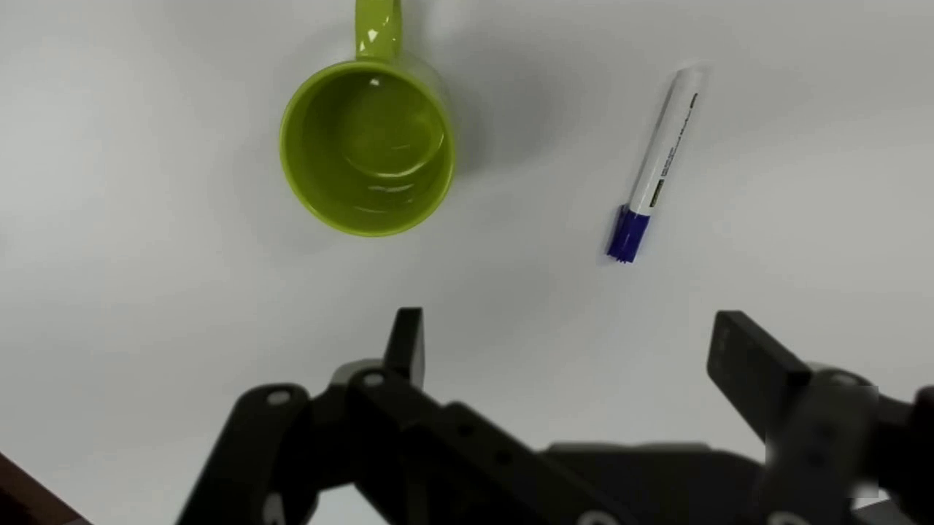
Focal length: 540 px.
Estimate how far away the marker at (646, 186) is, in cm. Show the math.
True size ≈ 13.3 cm
Edge pixels: (617, 259), (697, 65)
Size in the image = √((697 - 617)² + (259 - 65)²) = 210 px
Depth = focal length · true size / size in the image = 540 · 13.3 / 210 = 34.2 cm
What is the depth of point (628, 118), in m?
0.348
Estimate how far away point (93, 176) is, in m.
0.360
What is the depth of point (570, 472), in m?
0.080
